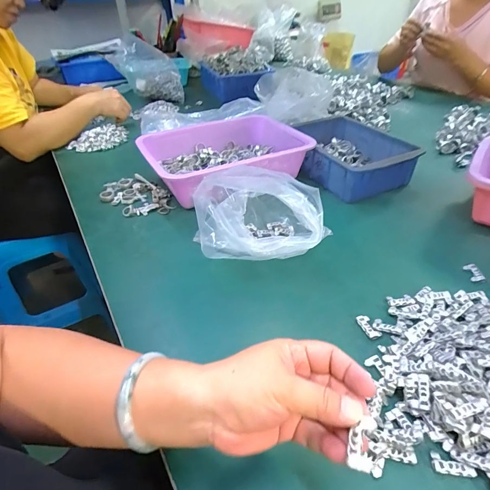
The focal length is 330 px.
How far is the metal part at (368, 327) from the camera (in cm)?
37.1
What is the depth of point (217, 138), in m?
0.62
